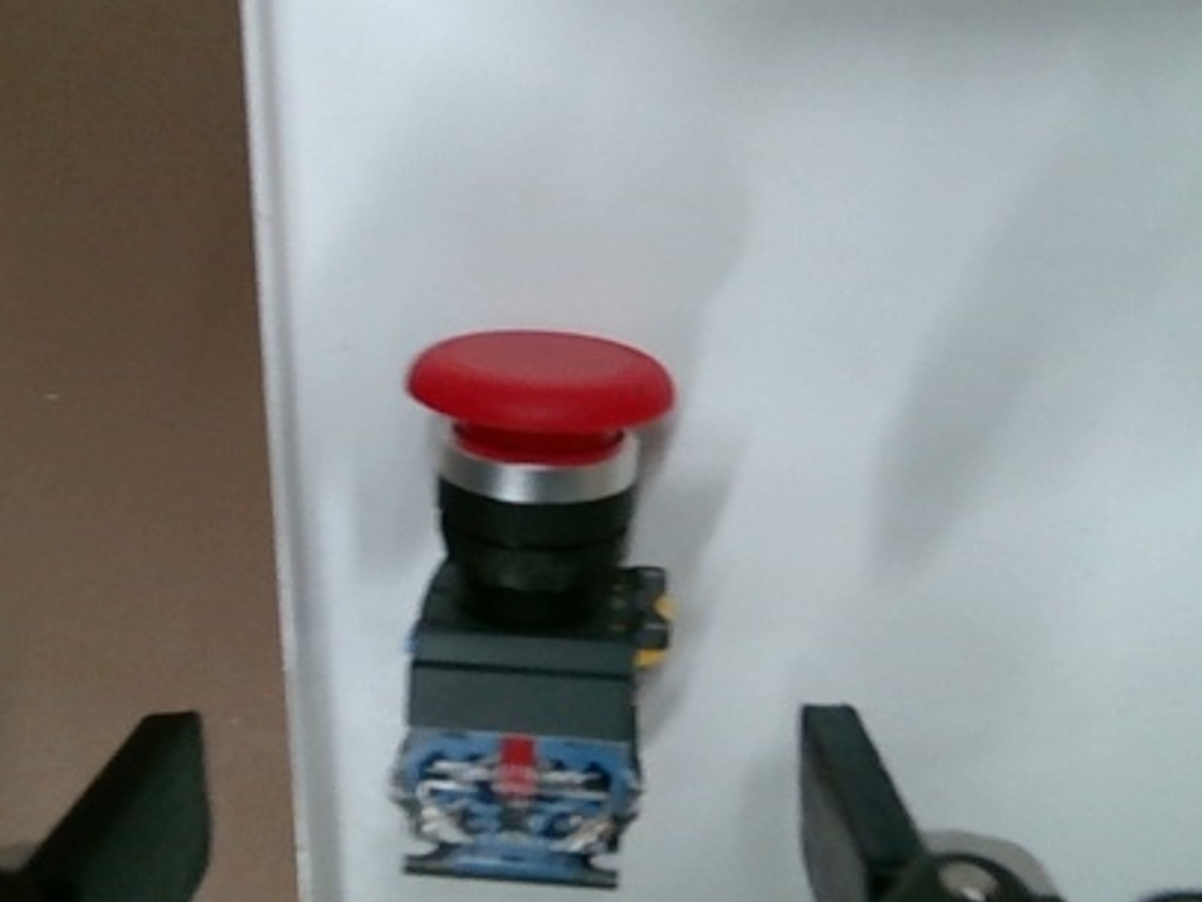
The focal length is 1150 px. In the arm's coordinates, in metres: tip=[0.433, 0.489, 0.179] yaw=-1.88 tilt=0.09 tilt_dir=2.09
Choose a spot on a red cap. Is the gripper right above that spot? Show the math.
Red cap: pixel (541, 399)
Where the gripper would land: (500, 740)
Offset right in the picture ≈ 0.006 m
Offset up in the picture ≈ 0.049 m
Picture right, in the arm's axes = (cos(yaw), sin(yaw)) = (cos(-1.88), sin(-1.88)) = (-0.304, -0.953)
Picture up, in the arm's axes = (-sin(yaw), cos(yaw)) = (0.953, -0.304)
Move = offset right × picture right + offset up × picture up = 0.006 × (-0.304, -0.953) + 0.049 × (0.953, -0.304) = (0.045, -0.021) m
Target = tip + move = (0.433, 0.489) + (0.045, -0.021) = (0.478, 0.468) m
Distance to move = √(0.045² + (-0.021)²) = 0.050 m
Lined up (within 0.02 m)? 0.050 ≥ 0.02, so no
